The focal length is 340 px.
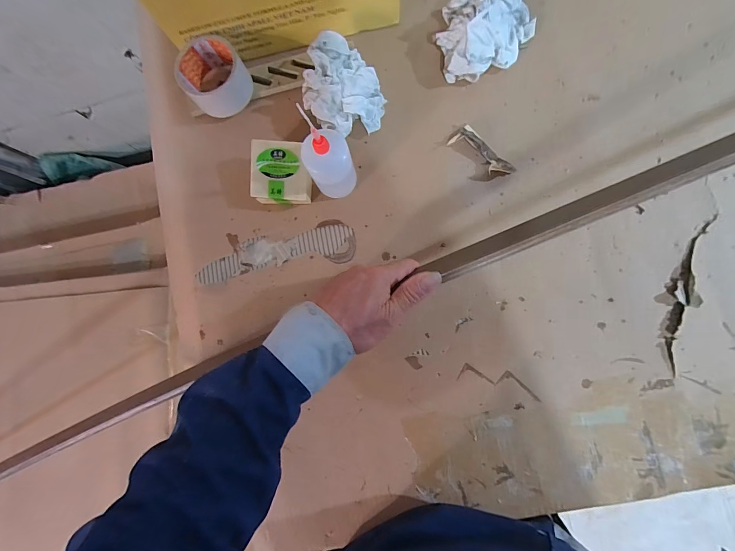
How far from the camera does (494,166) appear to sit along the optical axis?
1.403 feet

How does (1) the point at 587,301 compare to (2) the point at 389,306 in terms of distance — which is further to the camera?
(1) the point at 587,301

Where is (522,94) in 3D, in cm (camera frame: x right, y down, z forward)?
(20.7, -24.1, 45.3)

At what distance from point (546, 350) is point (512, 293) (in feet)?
0.258

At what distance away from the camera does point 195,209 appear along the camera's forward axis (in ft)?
1.551

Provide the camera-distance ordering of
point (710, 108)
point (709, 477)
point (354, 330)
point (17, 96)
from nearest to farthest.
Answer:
point (354, 330)
point (709, 477)
point (710, 108)
point (17, 96)

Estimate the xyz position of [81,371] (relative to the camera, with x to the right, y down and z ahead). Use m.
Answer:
(-0.743, 0.251, 0.882)

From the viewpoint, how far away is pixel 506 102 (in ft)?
1.489

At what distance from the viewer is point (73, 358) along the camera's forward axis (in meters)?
0.880

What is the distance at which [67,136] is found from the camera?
1.178 m

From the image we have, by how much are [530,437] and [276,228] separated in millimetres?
415

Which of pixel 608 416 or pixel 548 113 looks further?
pixel 548 113

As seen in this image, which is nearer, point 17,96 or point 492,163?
point 492,163

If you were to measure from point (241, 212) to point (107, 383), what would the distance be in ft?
2.373

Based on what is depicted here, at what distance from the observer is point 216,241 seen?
0.467m

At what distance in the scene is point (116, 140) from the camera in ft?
3.901

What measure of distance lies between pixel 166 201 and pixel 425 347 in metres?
0.446

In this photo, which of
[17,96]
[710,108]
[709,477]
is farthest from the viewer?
[17,96]

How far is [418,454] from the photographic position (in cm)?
41.2

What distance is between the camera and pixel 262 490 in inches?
11.34

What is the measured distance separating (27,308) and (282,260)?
35.28 inches

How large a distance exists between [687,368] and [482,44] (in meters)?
0.461

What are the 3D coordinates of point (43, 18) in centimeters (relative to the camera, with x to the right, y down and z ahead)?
(-81.7, -64.8, 85.5)
